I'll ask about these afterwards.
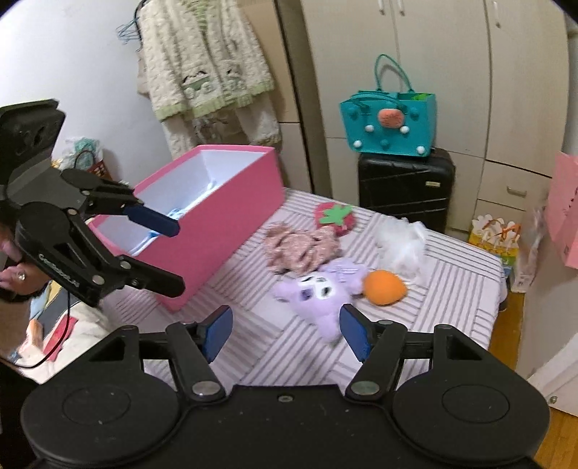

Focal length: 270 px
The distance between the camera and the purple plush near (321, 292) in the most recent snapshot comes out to 11.3 in.
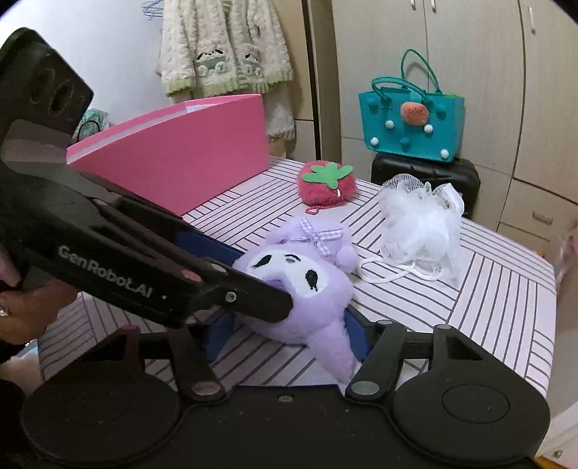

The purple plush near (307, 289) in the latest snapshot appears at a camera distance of 5.6 in.
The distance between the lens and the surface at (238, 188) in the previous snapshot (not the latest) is 15.1 in.
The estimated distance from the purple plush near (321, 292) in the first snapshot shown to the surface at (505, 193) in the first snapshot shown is 42.3 in.
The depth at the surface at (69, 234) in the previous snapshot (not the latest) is 5.2 in.
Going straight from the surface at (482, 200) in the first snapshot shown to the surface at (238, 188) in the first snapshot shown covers 42.1 in.
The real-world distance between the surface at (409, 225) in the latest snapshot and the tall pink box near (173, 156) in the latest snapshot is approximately 9.4 in.
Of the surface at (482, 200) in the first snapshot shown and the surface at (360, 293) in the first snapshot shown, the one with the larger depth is the surface at (482, 200) in the first snapshot shown.
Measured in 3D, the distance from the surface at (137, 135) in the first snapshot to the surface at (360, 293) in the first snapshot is 63.9 in.
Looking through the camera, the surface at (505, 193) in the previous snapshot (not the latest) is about 32.3 in away.
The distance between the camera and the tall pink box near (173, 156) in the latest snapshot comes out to 10.1 in.
